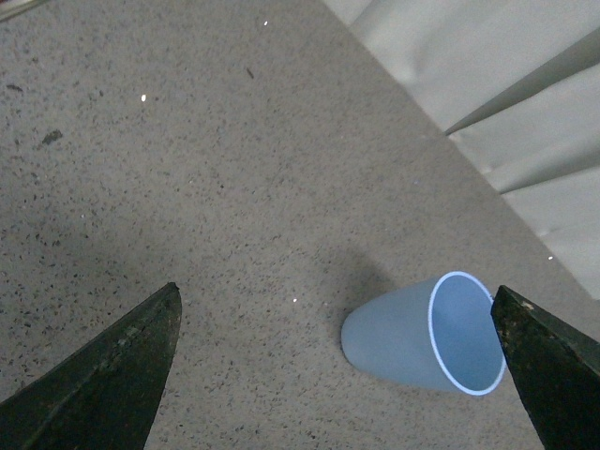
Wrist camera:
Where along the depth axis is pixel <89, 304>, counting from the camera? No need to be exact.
22 cm
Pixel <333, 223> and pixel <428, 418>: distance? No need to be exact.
20 cm
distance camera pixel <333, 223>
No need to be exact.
35 cm
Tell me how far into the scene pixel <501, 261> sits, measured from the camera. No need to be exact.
49 cm
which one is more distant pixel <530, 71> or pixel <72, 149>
Pixel <530, 71>
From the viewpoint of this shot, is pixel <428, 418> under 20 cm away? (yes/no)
No
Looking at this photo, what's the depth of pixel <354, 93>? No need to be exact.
43 cm
